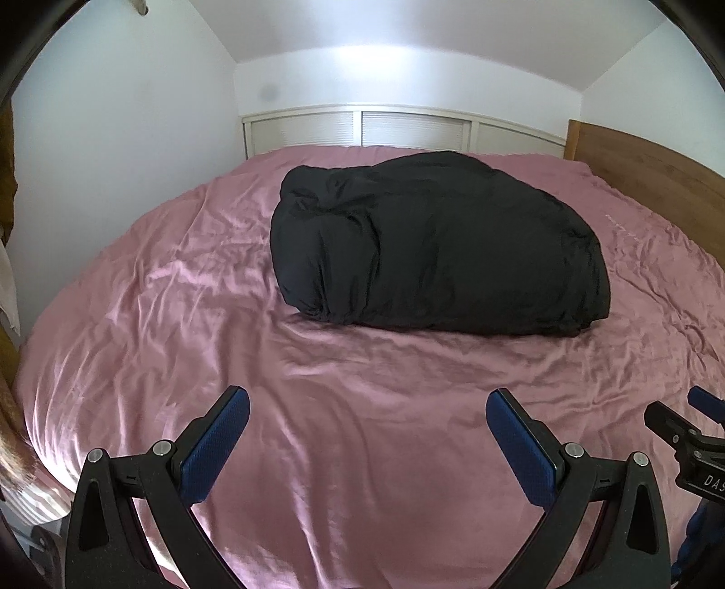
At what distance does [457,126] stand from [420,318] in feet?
5.795

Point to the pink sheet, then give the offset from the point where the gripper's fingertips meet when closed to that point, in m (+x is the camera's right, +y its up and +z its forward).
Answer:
(317, 408), offset (-0.050, -0.067, 0.139)

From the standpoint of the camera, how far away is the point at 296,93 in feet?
4.603

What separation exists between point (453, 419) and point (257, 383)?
0.216 m

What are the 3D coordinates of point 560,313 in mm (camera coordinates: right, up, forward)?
(271, -7, 324)

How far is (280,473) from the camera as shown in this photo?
0.695 feet

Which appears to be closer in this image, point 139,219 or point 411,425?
point 411,425

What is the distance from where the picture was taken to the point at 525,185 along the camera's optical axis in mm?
398

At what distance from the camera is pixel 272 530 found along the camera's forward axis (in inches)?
6.62

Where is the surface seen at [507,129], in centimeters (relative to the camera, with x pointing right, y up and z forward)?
(94.5, 120.3, 142.2)

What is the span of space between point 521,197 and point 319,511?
0.490m

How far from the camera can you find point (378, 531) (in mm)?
182

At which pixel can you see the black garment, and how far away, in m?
(435,245), 0.313 m

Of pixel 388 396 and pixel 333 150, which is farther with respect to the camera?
pixel 333 150

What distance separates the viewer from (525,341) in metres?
0.349

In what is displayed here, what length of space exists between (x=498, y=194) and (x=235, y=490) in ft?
1.624

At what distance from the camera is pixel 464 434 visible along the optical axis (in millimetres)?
251

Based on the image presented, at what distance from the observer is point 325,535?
0.173 m

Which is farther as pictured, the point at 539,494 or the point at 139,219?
the point at 139,219
